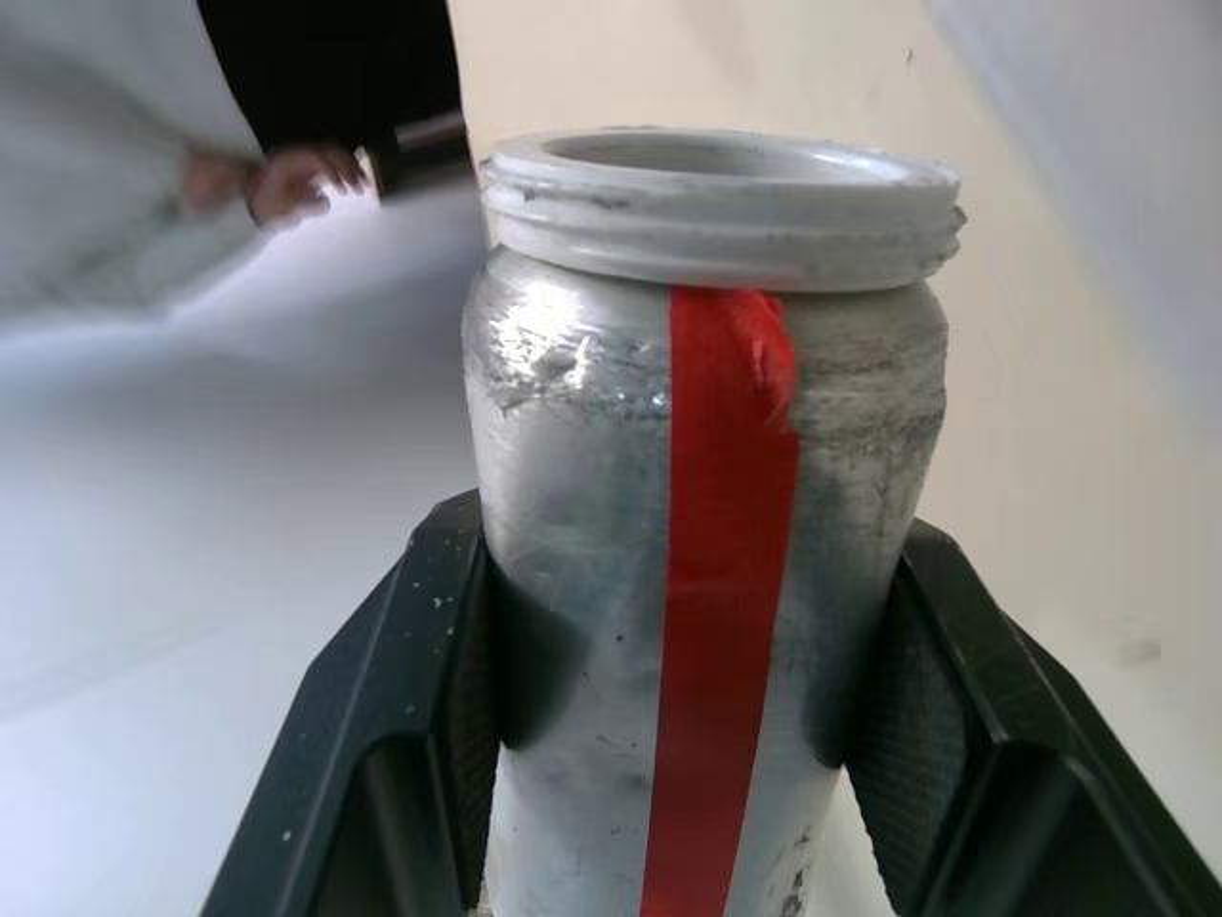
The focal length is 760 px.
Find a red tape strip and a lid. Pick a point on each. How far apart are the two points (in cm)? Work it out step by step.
Red tape strip: pixel (732, 352), depth ≈ 5.6 cm
Lid: pixel (701, 209), depth ≈ 5.5 cm
Offset across the image ≈ 1.0 cm
Depth offset = 5.6 − 5.5 = 0.1 cm
Total distance = √(offset across the image² + depth offset²) = √(1.0² + 0.1²) = 1.0 cm
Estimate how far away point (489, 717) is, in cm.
7.4
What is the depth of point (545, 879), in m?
0.084
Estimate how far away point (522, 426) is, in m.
0.062
